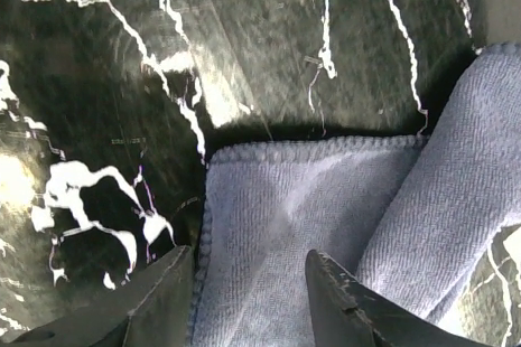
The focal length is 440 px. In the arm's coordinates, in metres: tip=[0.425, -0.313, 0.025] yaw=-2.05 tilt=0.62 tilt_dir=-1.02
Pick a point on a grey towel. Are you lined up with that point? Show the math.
Grey towel: at (407, 210)
Where the gripper would land if lowered vertically: (248, 259)
Error right in the picture ≈ 0.055 m
Error up in the picture ≈ 0.015 m
Picture right, in the arm's axes = (cos(yaw), sin(yaw)) = (cos(-2.05), sin(-2.05)) = (-0.461, -0.887)
Picture up, in the arm's axes = (-sin(yaw), cos(yaw)) = (0.887, -0.461)
Move = error right · picture right + error up · picture up = 0.055 · (-0.461, -0.887) + 0.015 · (0.887, -0.461) = (-0.012, -0.056) m
New position = tip + move = (0.425, -0.313) + (-0.012, -0.056) = (0.413, -0.369) m
Distance to move = √((-0.012)² + (-0.056)²) = 0.057 m
Lined up (within 0.02 m)? 0.057 ≥ 0.02, so no
